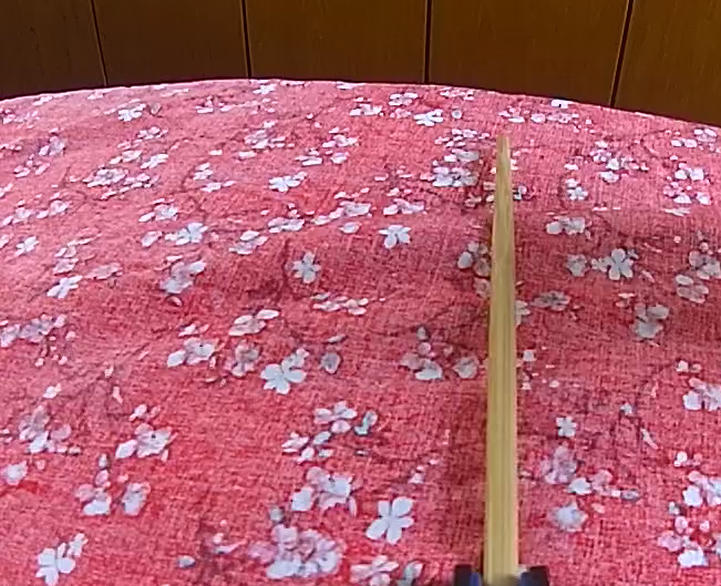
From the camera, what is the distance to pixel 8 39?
144.9 centimetres

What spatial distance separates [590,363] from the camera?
0.526 feet

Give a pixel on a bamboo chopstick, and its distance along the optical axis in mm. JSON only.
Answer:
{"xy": [502, 368], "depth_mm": 156}

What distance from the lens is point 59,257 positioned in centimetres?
20.8

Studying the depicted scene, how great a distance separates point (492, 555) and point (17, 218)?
0.680ft

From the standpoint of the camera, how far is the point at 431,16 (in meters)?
1.245

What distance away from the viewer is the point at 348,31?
130.2 cm

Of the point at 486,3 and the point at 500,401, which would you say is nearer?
the point at 500,401

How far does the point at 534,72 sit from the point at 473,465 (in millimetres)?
1262

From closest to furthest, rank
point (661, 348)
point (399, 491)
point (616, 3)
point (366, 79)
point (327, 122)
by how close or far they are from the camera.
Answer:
point (399, 491)
point (661, 348)
point (327, 122)
point (616, 3)
point (366, 79)

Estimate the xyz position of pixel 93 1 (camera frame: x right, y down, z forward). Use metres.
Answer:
(-0.616, -0.669, 1.354)

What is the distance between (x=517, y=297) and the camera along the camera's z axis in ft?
0.590

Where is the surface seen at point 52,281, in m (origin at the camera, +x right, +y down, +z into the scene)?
(-0.097, -0.007, 0.198)

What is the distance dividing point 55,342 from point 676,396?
0.165 m

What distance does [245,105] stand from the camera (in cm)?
28.2

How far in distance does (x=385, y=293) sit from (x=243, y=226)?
2.18 inches

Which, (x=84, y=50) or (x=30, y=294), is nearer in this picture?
(x=30, y=294)

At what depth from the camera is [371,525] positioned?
13.0cm
